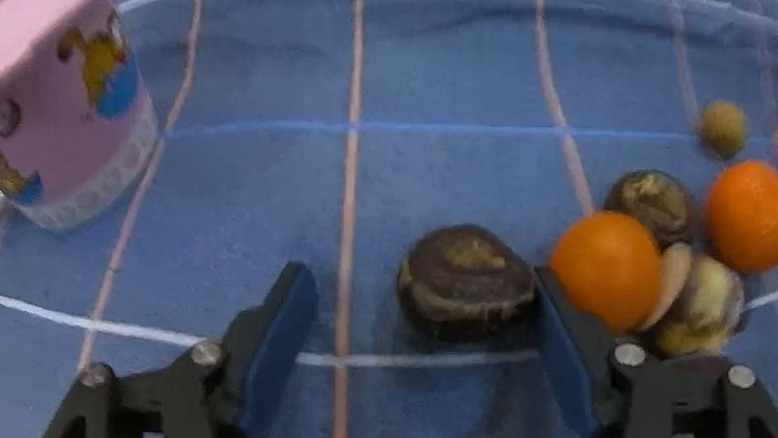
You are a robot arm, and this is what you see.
If the robot must leave behind whichever item appears nearer the bottom of the photo, which of the dark purple-brown fruit at (464, 285) or the pink mug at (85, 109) does it take?
A) the dark purple-brown fruit B) the pink mug
Answer: B
If y coordinates were measured upward from the bottom edge of the photo, which of the pink mug or the dark purple-brown fruit at (464, 285) would have the larger y?
A) the pink mug B) the dark purple-brown fruit
Answer: A
Exchanging the dark purple-brown fruit at (464, 285) with the pink mug, does the dark purple-brown fruit at (464, 285) travel toward the image's left or right side?
A) left B) right
Answer: A
Suppose the image is rotated so its right edge becomes the top edge. Would the pink mug be above or below the dark purple-brown fruit at (464, 285)?
A) above B) below
Answer: B
